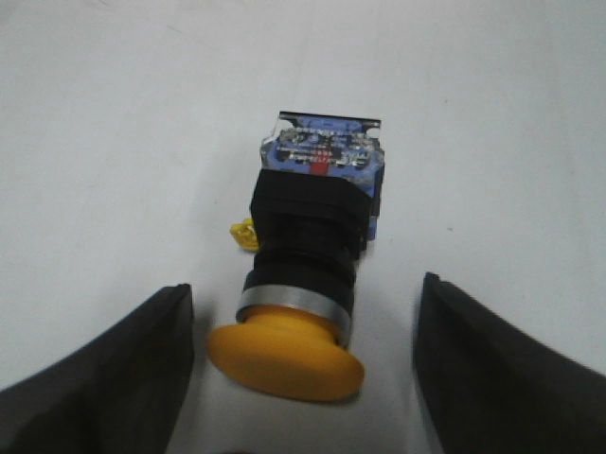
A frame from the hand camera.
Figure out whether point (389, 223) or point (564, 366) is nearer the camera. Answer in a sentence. It looks like point (564, 366) is nearer.
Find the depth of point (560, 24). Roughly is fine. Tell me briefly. Maybe 19 centimeters.
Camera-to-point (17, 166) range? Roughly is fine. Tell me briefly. Roughly 16 centimeters from the viewpoint.
